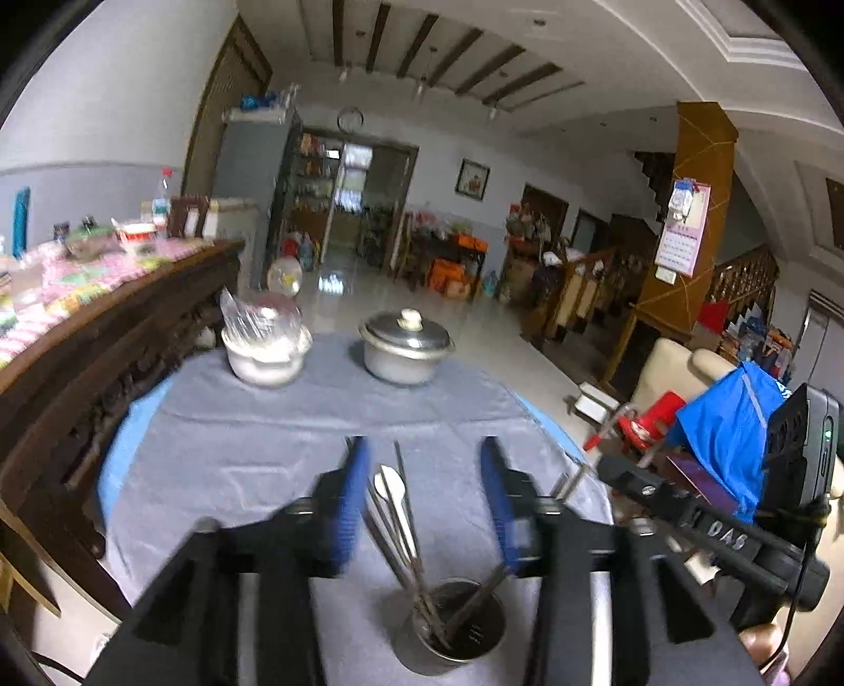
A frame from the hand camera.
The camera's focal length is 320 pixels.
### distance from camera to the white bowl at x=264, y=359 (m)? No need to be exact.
Roughly 0.53 m

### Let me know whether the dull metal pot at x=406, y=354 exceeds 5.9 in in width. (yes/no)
Yes

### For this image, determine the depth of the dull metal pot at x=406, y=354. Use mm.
Roughly 667 mm

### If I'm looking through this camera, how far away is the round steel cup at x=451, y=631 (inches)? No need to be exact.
Roughly 9 in

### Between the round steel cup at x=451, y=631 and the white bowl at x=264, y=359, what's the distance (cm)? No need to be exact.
Roughly 50 cm

